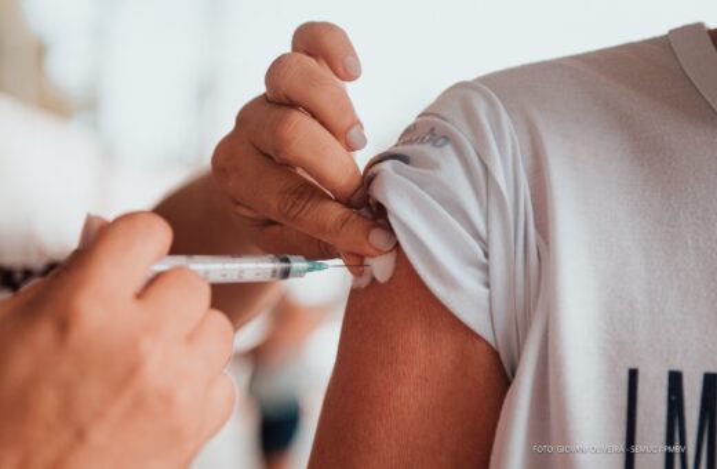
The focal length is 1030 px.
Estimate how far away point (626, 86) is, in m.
0.466
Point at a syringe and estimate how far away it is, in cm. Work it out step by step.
Position in the image: (241, 266)
Edges: (152, 266), (342, 265)
Size in the image = sqrt((342 - 152)**2 + (266 - 265)**2) = 190 px
Real size ~ 8.0 cm
Depth = focal length * real size / size in the image = 1030 * 8.0 / 190 = 43.4 cm
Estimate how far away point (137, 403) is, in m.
0.350
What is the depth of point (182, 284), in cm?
36.6
